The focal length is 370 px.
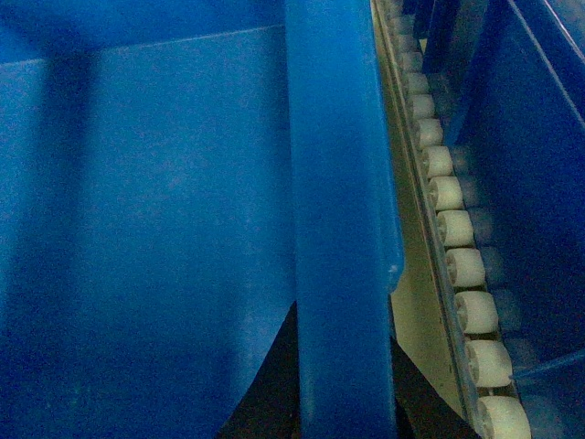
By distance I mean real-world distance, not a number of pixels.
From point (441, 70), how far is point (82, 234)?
345 mm

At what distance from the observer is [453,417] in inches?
2.46

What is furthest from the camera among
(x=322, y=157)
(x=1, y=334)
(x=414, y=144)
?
(x=414, y=144)

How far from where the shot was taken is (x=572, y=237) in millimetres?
163

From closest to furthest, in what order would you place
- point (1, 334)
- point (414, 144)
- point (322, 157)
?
point (322, 157)
point (1, 334)
point (414, 144)

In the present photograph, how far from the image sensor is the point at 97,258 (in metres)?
0.24

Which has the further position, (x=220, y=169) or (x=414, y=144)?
(x=414, y=144)

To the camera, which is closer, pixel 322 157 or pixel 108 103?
pixel 322 157

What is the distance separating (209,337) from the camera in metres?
0.21

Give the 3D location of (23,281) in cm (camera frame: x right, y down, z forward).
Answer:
(-17.7, 3.5, 23.3)

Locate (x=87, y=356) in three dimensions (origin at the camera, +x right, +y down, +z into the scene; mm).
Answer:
(-129, 79, 221)

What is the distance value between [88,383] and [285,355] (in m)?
0.20

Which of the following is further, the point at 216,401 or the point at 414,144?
the point at 414,144

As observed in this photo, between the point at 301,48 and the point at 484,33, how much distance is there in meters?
0.22

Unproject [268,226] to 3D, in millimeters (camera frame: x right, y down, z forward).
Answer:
(-20, 0, 235)

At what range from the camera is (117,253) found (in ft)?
0.78

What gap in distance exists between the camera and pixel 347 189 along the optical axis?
0.07 metres

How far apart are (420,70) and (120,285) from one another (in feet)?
1.16

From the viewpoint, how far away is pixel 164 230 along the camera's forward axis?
239 mm

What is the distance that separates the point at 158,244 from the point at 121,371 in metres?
0.08

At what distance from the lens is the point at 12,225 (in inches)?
9.63

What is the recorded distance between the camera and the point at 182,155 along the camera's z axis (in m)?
0.26

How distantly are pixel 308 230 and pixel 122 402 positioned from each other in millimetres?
206
